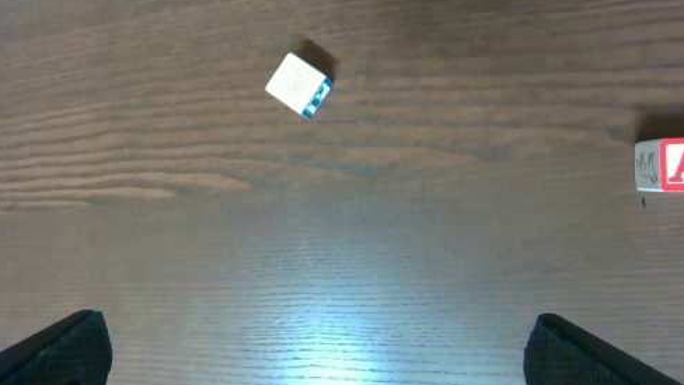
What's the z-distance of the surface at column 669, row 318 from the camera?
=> 11.7 in from the camera.
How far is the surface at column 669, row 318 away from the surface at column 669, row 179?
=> It comes to 3.7 in.
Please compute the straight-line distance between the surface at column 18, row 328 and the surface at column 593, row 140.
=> Straight line: 18.1 in.
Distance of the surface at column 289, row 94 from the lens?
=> 11.6 in.
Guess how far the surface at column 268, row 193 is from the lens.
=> Estimated at 13.0 in.
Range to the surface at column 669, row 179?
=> 10.4 in or so.
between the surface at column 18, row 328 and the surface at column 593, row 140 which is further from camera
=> The surface at column 18, row 328 is deeper.
